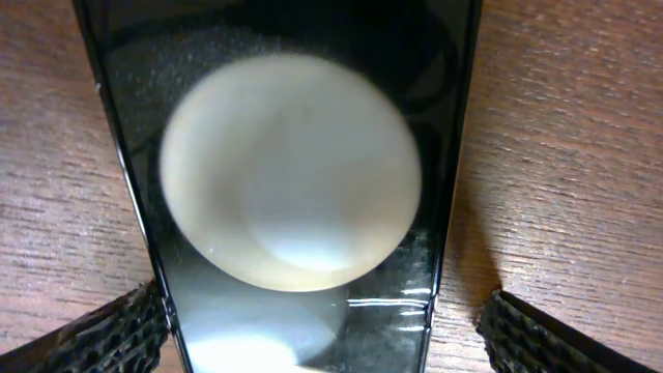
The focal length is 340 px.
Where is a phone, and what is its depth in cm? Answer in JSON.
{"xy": [350, 327], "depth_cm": 9.4}
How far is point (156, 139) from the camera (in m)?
0.070
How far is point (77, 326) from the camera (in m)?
0.068
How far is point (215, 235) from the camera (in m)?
0.077
